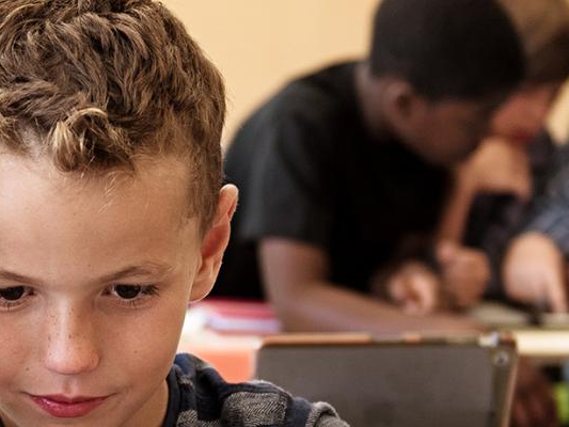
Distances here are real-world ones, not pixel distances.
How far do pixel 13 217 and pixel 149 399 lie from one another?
210mm

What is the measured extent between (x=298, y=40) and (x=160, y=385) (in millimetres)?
5185

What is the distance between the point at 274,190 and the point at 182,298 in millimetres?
1680

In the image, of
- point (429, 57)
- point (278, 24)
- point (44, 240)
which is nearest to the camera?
point (44, 240)

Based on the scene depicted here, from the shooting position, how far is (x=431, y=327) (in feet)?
9.19

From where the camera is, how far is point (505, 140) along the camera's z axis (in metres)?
3.18

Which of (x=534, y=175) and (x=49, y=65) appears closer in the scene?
(x=49, y=65)

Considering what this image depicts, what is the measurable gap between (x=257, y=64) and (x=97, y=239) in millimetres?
5267

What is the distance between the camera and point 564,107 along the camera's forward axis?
632cm

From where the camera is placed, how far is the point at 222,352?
194 cm

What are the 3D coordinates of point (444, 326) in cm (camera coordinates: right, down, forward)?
(26, 18, 282)

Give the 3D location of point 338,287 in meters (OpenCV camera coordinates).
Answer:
(0.09, 0.13, 2.88)

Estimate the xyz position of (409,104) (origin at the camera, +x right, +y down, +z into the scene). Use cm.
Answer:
(21, -18, 287)

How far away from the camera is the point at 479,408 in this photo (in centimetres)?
155

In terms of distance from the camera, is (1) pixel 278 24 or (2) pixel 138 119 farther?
(1) pixel 278 24

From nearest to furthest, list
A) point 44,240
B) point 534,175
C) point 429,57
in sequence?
point 44,240 < point 429,57 < point 534,175

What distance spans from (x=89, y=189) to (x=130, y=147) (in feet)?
0.12

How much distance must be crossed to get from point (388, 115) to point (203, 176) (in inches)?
71.0

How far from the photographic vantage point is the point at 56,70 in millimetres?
1054

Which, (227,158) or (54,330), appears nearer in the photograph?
(54,330)

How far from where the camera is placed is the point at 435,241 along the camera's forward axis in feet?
10.3

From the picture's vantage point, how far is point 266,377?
1.59 metres

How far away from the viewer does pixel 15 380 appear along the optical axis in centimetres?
109
